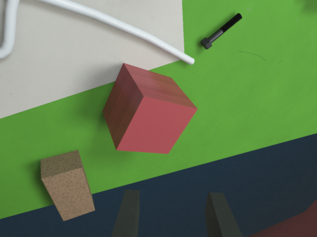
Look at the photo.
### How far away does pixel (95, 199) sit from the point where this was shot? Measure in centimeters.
190.3

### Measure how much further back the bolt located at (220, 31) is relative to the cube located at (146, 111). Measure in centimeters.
3.7

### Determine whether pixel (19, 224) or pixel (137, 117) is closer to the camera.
pixel (137, 117)

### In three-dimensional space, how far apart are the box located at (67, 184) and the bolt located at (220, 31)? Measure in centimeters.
20.3

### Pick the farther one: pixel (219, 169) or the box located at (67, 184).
pixel (219, 169)

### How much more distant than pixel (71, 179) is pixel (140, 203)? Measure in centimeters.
199.6

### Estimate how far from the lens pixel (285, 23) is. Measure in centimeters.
24.0

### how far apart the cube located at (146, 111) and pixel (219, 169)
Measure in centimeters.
238.2

